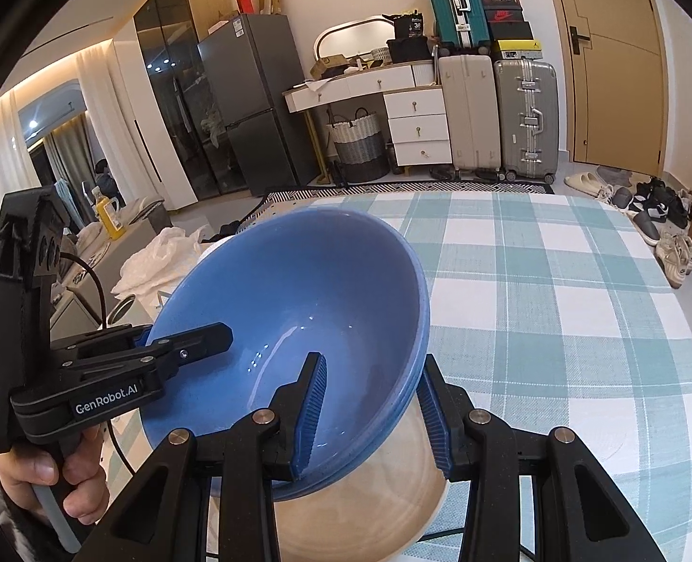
Behind the point at column 411, row 477, at a greater camera distance, sits the checked tablecloth at column 569, row 318, by 7.4 centimeters.
Behind the plate at column 355, row 522, at a greater camera distance, sits the point at column 414, row 104, by 142.8 centimeters.
Behind the bowl at column 298, row 309, at a greater camera distance, sits the point at column 424, row 128, by 147.1 centimeters.
